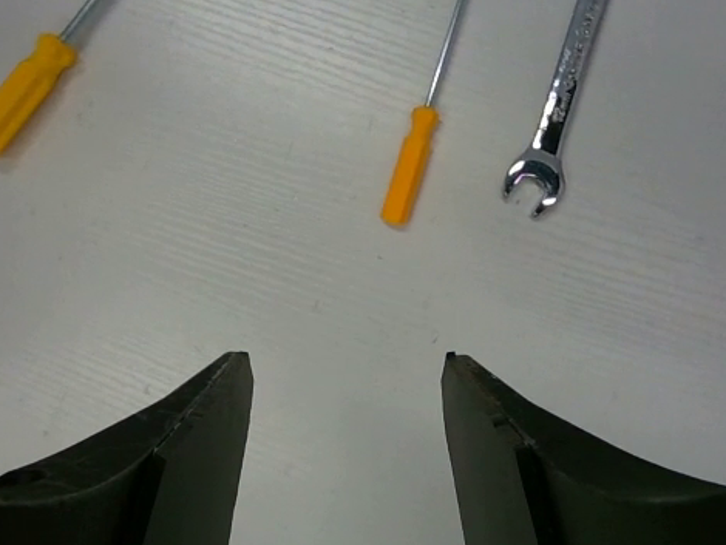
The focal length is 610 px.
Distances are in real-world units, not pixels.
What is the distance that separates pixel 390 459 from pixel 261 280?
0.326 feet

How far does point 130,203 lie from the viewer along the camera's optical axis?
0.280 meters

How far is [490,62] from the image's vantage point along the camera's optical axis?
257 millimetres

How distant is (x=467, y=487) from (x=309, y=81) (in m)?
0.199

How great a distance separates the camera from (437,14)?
0.258 metres

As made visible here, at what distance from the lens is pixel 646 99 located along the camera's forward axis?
0.251 m

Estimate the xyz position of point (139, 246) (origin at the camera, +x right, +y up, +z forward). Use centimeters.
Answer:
(-10.4, 1.2, 28.1)

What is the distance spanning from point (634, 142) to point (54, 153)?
25.9 centimetres

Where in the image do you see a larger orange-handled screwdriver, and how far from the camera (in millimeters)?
(17, 98), 267 millimeters

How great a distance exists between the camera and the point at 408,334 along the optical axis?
26.9 cm

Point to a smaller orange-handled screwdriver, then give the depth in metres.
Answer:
[411,169], 0.256 metres

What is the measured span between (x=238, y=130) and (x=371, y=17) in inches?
2.97

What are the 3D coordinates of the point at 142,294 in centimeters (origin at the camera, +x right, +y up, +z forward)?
(-10.3, -1.0, 28.3)

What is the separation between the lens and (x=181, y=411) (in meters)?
0.101

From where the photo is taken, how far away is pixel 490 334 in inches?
10.42

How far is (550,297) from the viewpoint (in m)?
0.261

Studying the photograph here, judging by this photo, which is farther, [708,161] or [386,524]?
[386,524]
